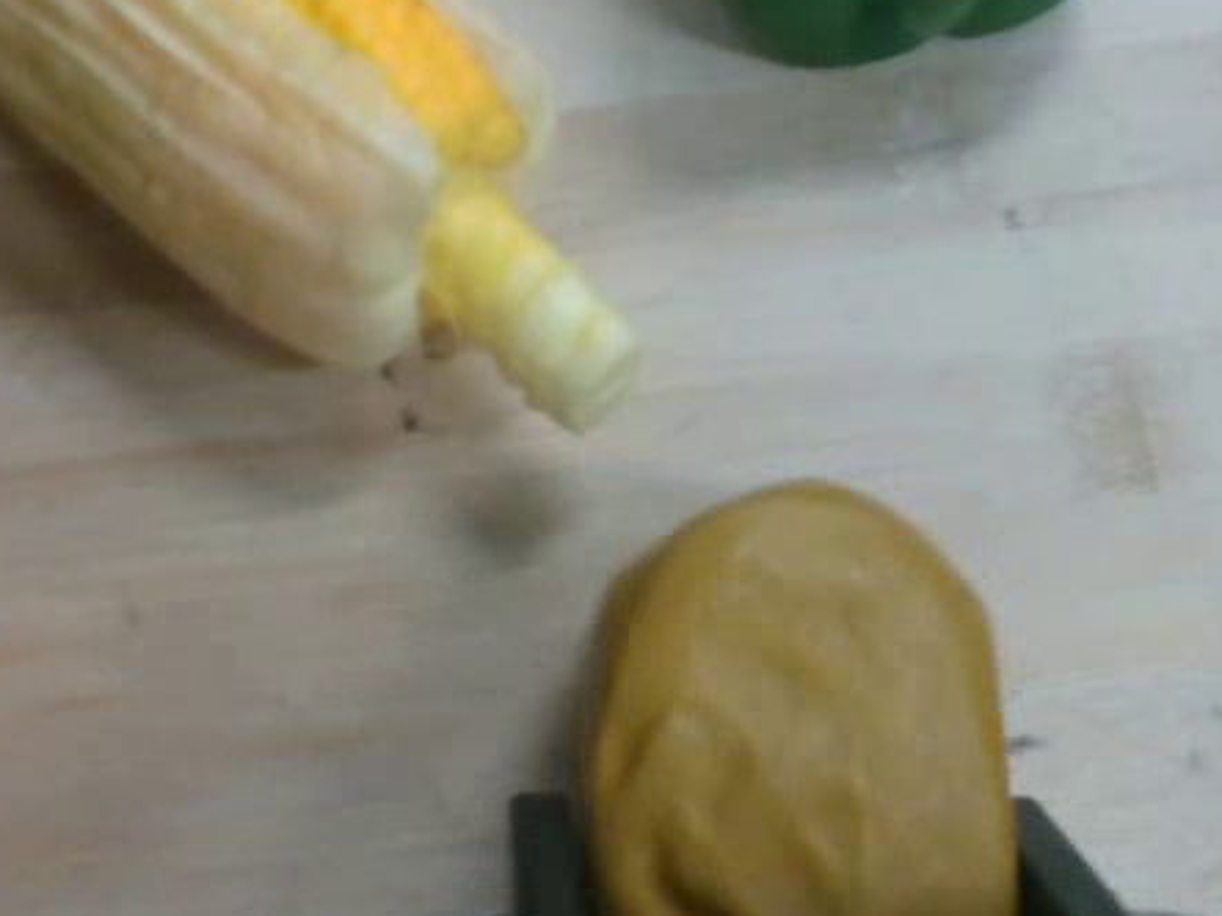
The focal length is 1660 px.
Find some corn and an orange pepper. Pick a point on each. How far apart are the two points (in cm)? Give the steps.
Corn: at (233, 111), depth ≈ 20.6 cm
Orange pepper: at (804, 795), depth ≈ 16.6 cm
Offset across the image ≈ 10.1 cm
Depth offset = 20.6 - 16.6 = 4.0 cm
Distance = sqrt(offset across the image^2 + depth offset^2) = sqrt(10.1^2 + 4.0^2) = 10.9 cm
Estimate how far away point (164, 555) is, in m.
0.241
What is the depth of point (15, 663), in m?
0.237
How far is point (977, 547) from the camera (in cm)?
23.8
